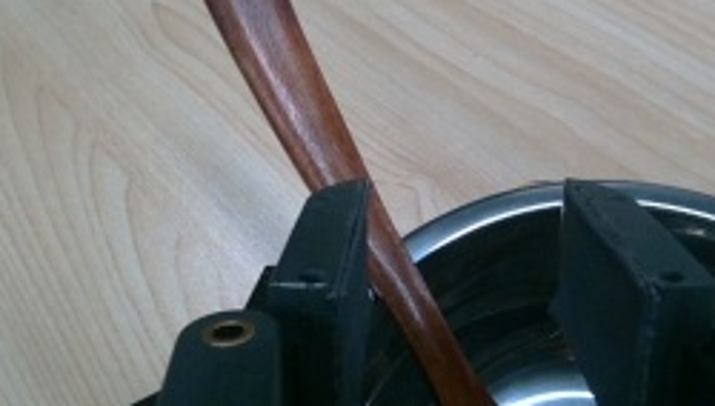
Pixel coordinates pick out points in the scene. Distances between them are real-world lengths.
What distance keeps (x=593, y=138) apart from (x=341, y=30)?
0.339ft

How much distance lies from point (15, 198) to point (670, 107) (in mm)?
220

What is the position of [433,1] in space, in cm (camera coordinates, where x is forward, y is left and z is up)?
(24.2, -3.0, 8.0)

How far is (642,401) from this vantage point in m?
0.072

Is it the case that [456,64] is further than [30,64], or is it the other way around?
[30,64]

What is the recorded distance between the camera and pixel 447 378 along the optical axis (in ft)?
0.338

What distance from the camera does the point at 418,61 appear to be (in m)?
0.225

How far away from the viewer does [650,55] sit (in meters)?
0.214

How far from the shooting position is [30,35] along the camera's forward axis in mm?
258

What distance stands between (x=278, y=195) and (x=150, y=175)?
0.045 meters

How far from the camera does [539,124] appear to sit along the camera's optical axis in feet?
0.666

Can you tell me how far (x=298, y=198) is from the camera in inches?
7.83

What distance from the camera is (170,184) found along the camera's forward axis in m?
0.209

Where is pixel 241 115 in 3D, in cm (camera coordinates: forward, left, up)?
(22.1, 4.0, 3.1)

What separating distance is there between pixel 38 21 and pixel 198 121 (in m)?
0.095

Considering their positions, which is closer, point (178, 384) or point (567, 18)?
point (178, 384)

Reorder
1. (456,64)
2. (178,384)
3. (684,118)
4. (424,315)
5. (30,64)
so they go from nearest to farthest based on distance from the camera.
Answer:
(178,384) < (424,315) < (684,118) < (456,64) < (30,64)

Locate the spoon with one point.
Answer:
(321, 127)
